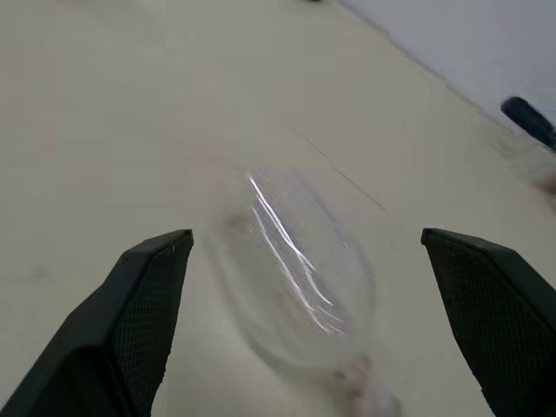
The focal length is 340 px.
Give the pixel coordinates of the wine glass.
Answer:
[290,270]

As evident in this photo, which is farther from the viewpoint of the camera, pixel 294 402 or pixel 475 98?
pixel 475 98

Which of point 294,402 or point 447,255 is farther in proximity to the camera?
point 294,402

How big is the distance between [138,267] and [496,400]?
79 mm

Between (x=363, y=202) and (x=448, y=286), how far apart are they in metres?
0.19

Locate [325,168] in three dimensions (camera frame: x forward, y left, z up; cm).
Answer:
(29.0, -4.3, 3.4)

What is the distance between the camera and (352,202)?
0.884 ft

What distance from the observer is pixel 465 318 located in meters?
0.08

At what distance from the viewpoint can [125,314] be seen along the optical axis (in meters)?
0.06

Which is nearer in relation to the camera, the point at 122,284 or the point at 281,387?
the point at 122,284

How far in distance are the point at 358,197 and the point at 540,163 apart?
33.5 centimetres

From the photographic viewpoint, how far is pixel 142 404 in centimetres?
6.6

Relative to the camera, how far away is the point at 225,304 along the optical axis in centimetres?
18.0

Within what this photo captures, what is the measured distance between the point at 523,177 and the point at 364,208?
0.28m

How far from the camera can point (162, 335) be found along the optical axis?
0.250ft

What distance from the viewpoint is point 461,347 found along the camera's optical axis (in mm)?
82

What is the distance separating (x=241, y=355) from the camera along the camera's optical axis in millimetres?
164

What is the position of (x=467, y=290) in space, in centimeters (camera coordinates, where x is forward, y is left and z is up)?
(7.9, -4.5, -1.9)
